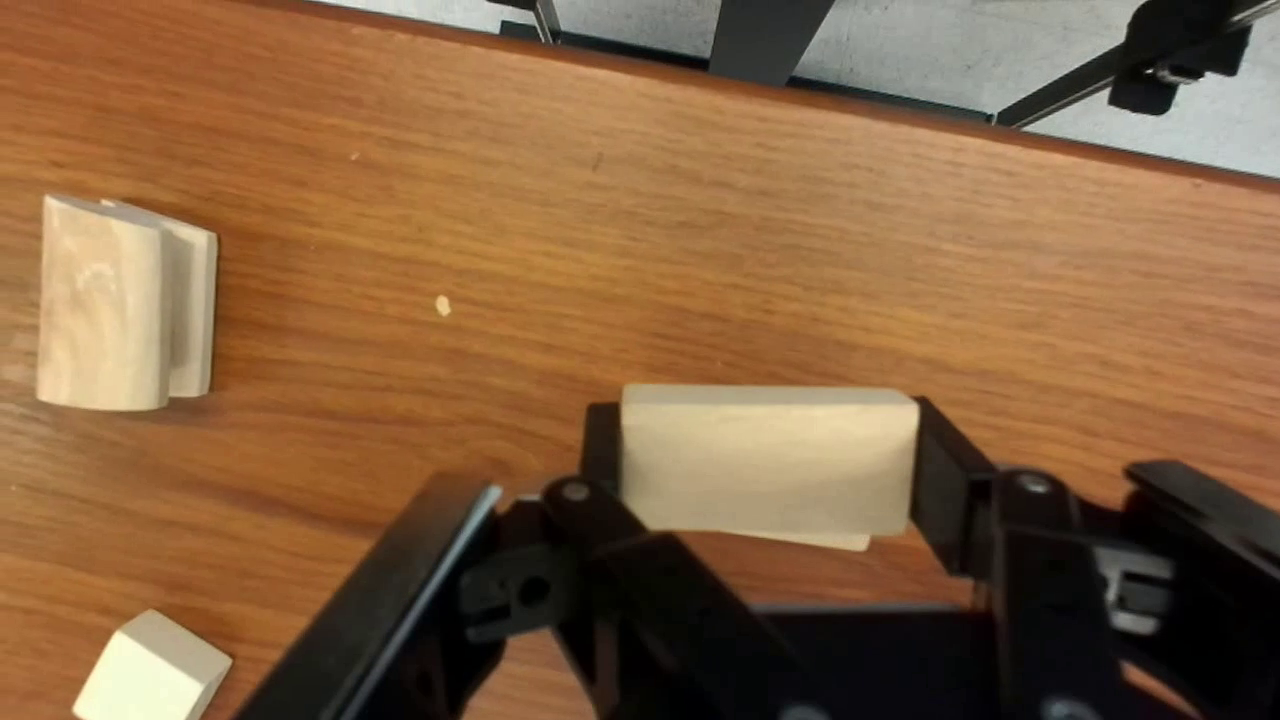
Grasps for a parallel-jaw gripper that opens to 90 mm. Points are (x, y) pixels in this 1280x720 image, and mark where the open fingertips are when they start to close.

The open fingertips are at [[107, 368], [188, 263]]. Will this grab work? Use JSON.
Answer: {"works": false, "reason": "too_narrow"}

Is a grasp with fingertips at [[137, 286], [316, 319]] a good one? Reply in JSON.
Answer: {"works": false, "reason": "finger_hits_object"}

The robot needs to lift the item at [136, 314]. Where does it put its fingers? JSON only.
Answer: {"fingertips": [[33, 274], [256, 328]]}

